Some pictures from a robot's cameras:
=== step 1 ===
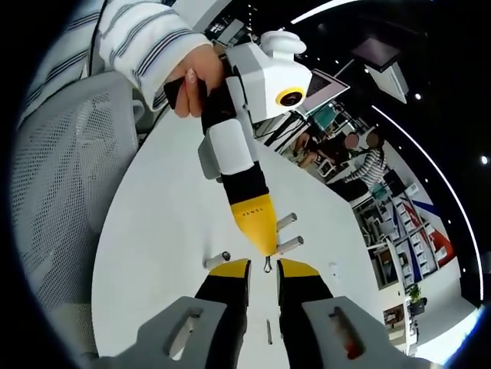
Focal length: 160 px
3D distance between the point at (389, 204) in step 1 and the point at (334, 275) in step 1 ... 546 cm
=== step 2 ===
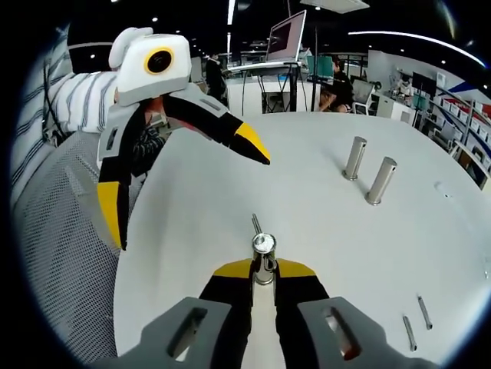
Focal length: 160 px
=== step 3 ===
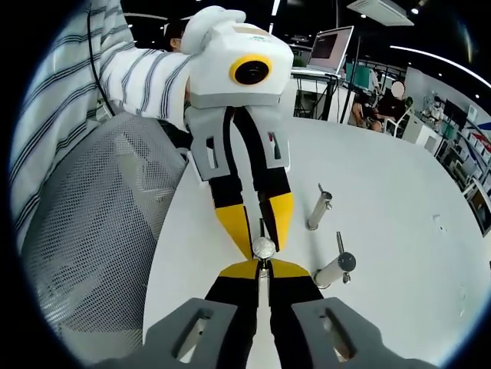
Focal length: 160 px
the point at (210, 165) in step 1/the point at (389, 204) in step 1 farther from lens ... The point at (389, 204) in step 1
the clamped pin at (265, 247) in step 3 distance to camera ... 12 cm
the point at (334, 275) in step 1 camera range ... 43 cm
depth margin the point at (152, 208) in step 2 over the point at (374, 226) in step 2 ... 4 cm
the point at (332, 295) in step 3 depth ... 14 cm
